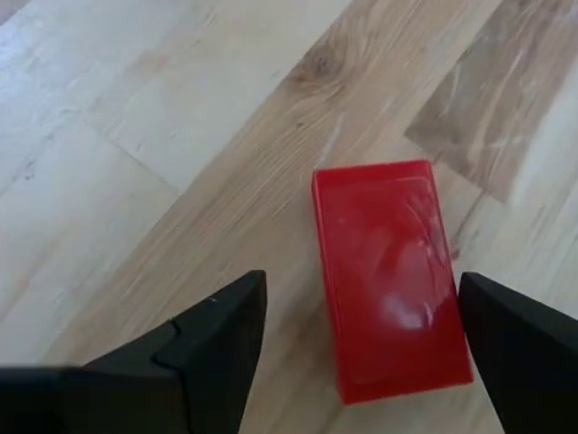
closer to camera (pixel (337, 138) vs the red block at (390, 280)) = red block at (390, 280)
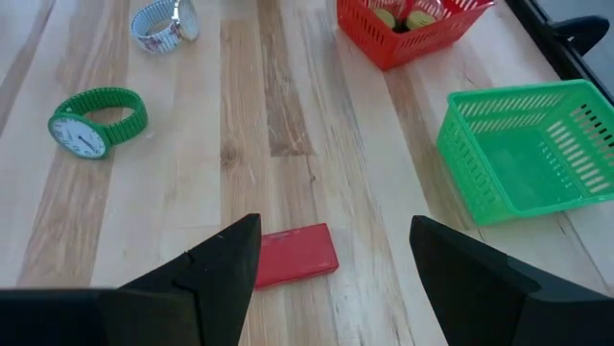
closer to camera (the flat red block at (292, 259) vs pixel (519, 89)) = flat red block at (292, 259)
